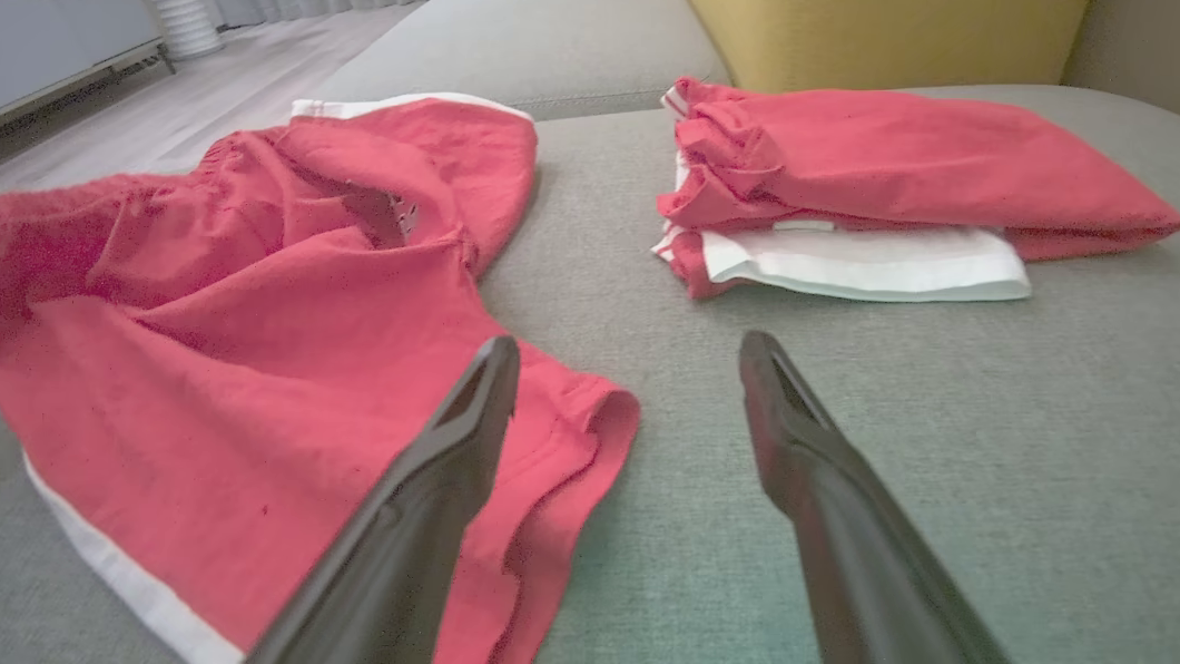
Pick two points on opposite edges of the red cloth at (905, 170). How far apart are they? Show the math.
Physical size ≈ 20.7 cm
Edge pixels: (680, 150), (1156, 194)
Size in the image = √((1156 - 680)² + (194 - 150)²) = 478 px
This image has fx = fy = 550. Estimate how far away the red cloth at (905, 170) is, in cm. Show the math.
Depth = focal length × physical size / size in the image = 550 × 20.7 / 478 = 23.8 cm
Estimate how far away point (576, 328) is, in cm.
22.6
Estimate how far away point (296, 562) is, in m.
0.167
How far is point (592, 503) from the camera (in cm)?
15.9
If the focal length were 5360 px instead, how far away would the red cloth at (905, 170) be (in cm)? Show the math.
Depth = focal length × physical size / size in the image = 5360 × 20.7 / 478 = 232.1 cm
